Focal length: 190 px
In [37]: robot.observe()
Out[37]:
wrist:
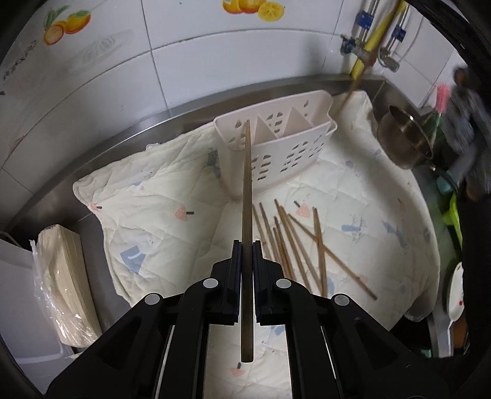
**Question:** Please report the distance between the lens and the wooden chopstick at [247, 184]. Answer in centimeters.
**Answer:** 15.9

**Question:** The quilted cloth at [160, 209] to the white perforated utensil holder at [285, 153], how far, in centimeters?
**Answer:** 22.2

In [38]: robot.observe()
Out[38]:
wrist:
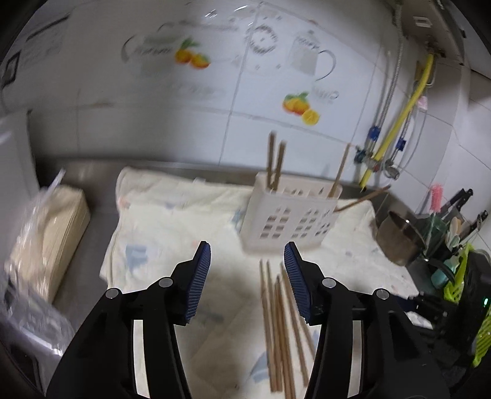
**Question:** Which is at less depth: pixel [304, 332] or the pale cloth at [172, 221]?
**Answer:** pixel [304, 332]

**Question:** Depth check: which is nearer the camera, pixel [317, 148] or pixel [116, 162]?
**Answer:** pixel [116, 162]

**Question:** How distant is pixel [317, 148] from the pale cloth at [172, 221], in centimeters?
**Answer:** 36.5

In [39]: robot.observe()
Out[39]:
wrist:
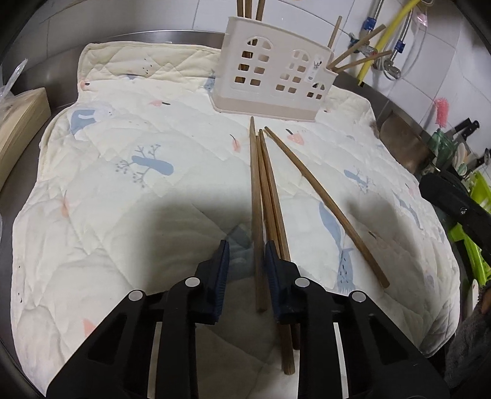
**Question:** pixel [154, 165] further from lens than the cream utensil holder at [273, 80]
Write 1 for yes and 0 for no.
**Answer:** 0

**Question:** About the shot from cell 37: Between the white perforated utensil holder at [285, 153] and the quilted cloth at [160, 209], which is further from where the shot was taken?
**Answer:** quilted cloth

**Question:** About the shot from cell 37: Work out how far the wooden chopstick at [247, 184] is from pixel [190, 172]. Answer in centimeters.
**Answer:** 20.1

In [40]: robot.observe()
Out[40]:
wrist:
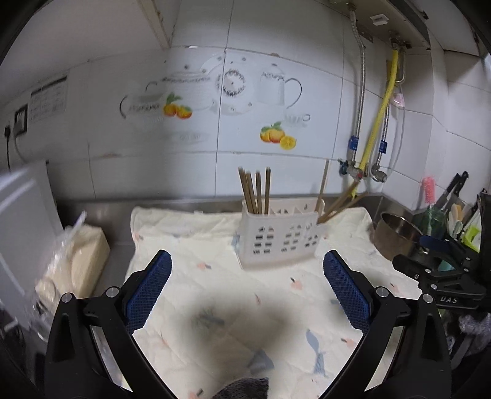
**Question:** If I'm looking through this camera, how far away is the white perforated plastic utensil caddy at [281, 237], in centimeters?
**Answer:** 36.9

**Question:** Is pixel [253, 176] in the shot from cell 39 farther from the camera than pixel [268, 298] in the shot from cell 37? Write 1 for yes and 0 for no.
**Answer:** 1

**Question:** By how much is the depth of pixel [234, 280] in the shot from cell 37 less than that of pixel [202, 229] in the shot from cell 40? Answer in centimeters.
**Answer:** 34.8

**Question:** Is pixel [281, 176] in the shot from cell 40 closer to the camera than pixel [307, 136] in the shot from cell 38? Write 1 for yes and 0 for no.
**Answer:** 0

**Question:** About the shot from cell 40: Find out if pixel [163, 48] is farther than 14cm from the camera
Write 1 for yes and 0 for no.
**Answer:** 1

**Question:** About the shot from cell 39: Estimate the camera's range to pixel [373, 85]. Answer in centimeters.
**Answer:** 42.1

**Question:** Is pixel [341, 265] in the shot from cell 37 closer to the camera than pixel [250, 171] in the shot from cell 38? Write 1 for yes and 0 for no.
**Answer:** 1

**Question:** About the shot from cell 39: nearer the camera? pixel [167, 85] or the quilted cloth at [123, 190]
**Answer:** quilted cloth at [123, 190]

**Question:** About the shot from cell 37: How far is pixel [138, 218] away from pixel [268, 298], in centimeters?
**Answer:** 28.8

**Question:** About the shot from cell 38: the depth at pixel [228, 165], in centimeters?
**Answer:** 39.7

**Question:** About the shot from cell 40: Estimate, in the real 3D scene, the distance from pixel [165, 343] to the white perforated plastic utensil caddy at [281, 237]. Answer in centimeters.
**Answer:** 29.2

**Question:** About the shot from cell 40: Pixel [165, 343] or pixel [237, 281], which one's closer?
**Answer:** pixel [165, 343]

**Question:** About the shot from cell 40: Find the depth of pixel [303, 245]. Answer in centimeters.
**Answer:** 40.1

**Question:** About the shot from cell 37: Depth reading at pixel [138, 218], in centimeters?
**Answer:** 28.5

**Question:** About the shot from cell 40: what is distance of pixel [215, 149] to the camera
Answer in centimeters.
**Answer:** 41.5

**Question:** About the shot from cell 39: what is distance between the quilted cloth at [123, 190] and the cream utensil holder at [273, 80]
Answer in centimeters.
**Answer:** 23.2

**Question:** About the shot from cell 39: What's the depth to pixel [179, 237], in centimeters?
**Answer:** 12.4

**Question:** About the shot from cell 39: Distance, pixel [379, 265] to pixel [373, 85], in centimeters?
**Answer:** 57.3

